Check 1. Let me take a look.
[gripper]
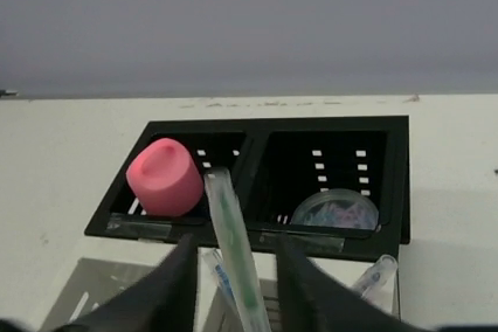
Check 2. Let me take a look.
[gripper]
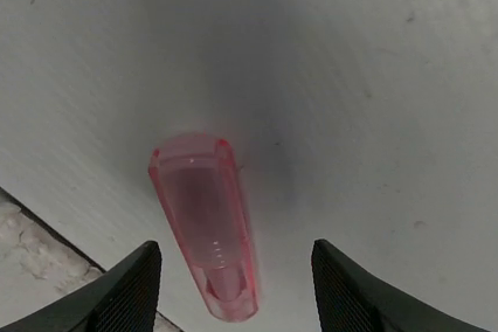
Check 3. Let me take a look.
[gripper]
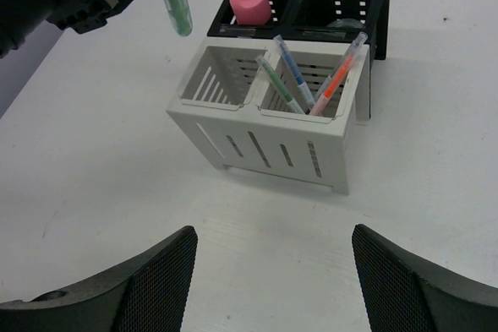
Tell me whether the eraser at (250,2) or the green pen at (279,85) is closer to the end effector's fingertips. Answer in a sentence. Of the eraser at (250,2) and the green pen at (279,85), the fingers are closer to the green pen.
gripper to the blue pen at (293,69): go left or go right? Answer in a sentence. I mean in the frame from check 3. The blue pen at (293,69) is positioned to the gripper's right.
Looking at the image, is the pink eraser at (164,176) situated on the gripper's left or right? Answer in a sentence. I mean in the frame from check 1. Relative to my fingers, the pink eraser at (164,176) is on my left.
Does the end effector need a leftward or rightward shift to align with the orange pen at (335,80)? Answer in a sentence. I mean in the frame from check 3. Measured against the claw, the orange pen at (335,80) lies right.
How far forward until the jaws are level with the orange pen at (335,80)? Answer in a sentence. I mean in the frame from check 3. The axial distance from the jaws to the orange pen at (335,80) is 20.0 centimeters.
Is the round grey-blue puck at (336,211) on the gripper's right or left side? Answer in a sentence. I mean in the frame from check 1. To grasp the round grey-blue puck at (336,211), the jaws have to slide right.
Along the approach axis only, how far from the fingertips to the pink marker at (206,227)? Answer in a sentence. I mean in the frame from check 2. The remaining forward travel before the fingers are even with the pink marker at (206,227) is 0.5 centimeters.
